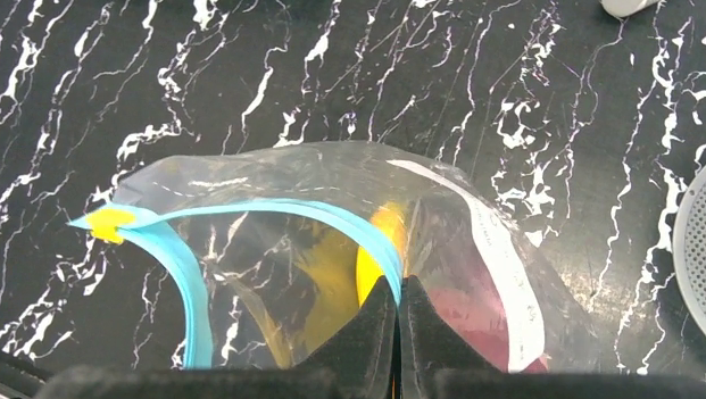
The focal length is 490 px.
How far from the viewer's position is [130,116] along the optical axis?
0.481 meters

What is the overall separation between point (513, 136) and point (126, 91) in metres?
0.357

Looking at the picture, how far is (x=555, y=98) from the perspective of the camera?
39.2 cm

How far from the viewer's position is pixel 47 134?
19.58 inches

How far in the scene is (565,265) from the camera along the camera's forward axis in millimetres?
358

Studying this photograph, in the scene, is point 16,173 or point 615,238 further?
point 16,173

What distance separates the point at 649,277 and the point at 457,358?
1.078 ft

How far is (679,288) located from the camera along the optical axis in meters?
0.335

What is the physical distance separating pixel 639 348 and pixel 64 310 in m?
0.470

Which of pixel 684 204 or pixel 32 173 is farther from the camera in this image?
pixel 32 173

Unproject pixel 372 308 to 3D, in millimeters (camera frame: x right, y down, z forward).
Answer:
(5, 26, 115)

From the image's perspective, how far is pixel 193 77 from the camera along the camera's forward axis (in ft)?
1.560

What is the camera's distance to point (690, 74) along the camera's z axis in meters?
0.371

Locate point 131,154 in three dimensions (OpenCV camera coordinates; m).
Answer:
(-0.199, -0.040, 0.471)

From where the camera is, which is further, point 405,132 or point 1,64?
point 1,64

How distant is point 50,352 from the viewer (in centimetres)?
44.0

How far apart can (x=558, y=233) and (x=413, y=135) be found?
0.464 feet

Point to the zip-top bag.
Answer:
(297, 190)
